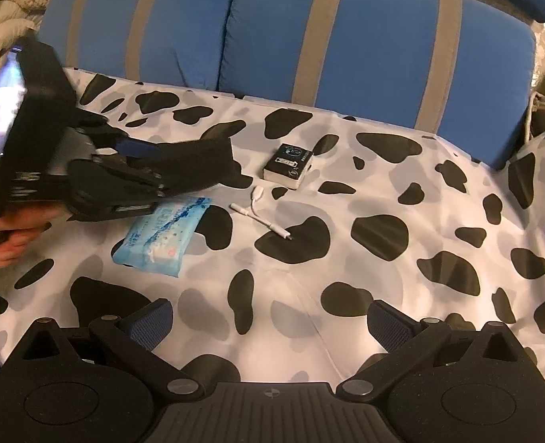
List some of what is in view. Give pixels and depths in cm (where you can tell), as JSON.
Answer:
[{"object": "small black-and-white box", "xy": [288, 166], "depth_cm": 39.5}, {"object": "sheet", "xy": [395, 272], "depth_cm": 29.5}, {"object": "blue wet-wipe pack", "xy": [164, 236], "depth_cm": 29.9}, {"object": "white cable adapter", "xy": [264, 220]}]

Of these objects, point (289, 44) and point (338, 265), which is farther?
point (289, 44)

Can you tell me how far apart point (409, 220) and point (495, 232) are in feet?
0.488

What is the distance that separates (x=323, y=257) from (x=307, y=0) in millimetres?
435

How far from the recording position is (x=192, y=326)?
24.3 cm

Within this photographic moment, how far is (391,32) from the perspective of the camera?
392 millimetres

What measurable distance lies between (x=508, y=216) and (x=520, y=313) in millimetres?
169

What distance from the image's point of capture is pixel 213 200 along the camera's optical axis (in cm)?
37.0

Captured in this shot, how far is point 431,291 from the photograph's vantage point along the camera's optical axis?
0.279 metres

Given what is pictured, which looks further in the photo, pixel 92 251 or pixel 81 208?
pixel 92 251

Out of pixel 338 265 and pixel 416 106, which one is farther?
pixel 416 106

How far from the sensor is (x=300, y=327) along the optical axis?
0.821ft

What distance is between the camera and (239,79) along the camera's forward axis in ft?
1.736

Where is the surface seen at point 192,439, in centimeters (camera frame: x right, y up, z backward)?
(-1.4, -3.8, -4.1)

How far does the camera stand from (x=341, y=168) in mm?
422

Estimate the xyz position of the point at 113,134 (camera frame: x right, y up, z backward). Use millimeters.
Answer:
(-141, 79, -232)

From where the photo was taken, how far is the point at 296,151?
42.1 centimetres

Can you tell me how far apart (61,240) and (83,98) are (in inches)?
17.54
